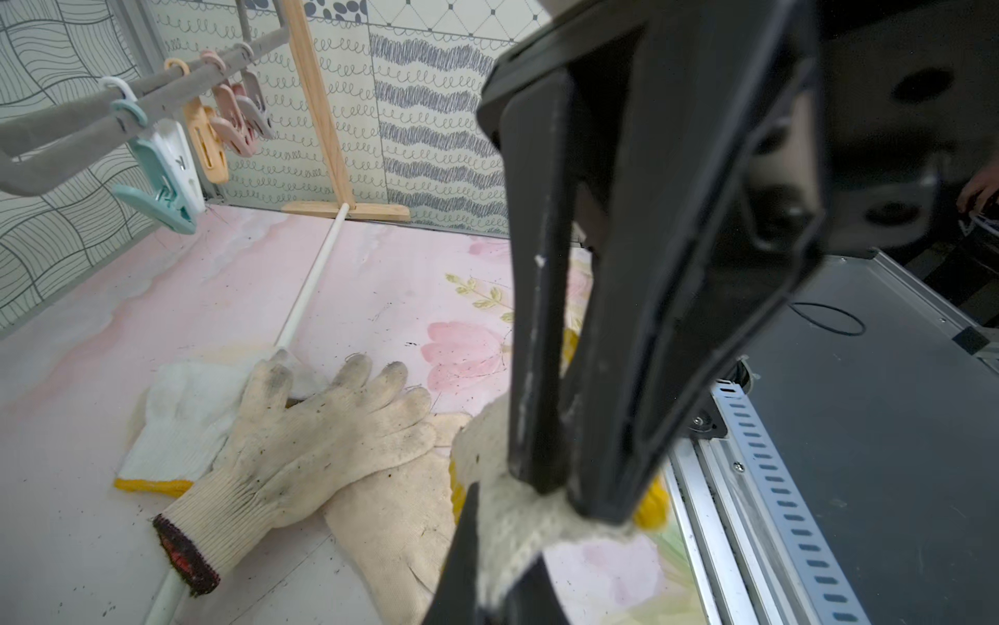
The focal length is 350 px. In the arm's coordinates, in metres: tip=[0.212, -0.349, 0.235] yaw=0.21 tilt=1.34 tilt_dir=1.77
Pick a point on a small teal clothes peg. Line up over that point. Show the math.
Small teal clothes peg: at (164, 209)
Spot straight below the gripper: (493, 502)
Gap right in the image ≈ -0.197 m
Gap up in the image ≈ 0.154 m
Image right, in the arm's axes = (cos(yaw), sin(yaw)) = (cos(0.21), sin(0.21)) = (0.978, 0.208)
Image up, in the arm's axes = (-sin(yaw), cos(yaw)) = (-0.208, 0.978)
Move = gap right × image right + gap up × image up = -0.197 × (0.978, 0.208) + 0.154 × (-0.208, 0.978) = (-0.225, 0.110) m
Target = tip + move = (0.212, -0.349) + (-0.225, 0.110) = (-0.013, -0.239) m
Distance to move = √((-0.225)² + 0.110²) = 0.250 m
Already lined up (within 0.02 m)? 0.250 ≥ 0.02, so no
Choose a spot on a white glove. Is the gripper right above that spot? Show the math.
White glove: at (310, 448)
Spot straight below the gripper: (493, 502)
Gap right in the image ≈ -0.148 m
Gap up in the image ≈ 0.118 m
Image right, in the arm's axes = (cos(yaw), sin(yaw)) = (cos(0.21), sin(0.21)) = (0.978, 0.208)
Image up, in the arm's axes = (-sin(yaw), cos(yaw)) = (-0.208, 0.978)
Move = gap right × image right + gap up × image up = -0.148 × (0.978, 0.208) + 0.118 × (-0.208, 0.978) = (-0.169, 0.085) m
Target = tip + move = (0.212, -0.349) + (-0.169, 0.085) = (0.043, -0.264) m
Distance to move = √((-0.169)² + 0.085²) = 0.189 m
Lined up (within 0.02 m)? 0.189 ≥ 0.02, so no
